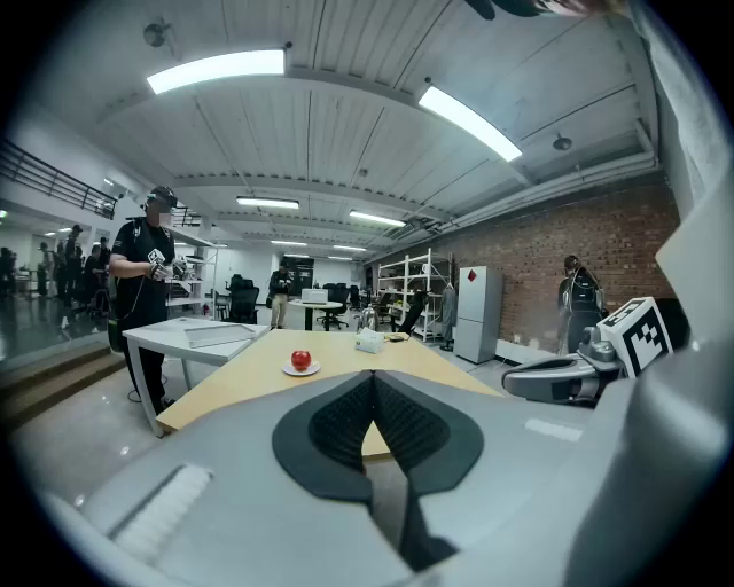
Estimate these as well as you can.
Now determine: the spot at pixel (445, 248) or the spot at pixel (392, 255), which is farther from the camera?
the spot at pixel (392, 255)
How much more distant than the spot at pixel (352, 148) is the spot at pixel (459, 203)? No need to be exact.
115 cm
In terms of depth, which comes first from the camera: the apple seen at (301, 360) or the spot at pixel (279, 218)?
the apple seen at (301, 360)
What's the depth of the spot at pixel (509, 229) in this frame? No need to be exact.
236 cm
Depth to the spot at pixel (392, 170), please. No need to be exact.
230 cm
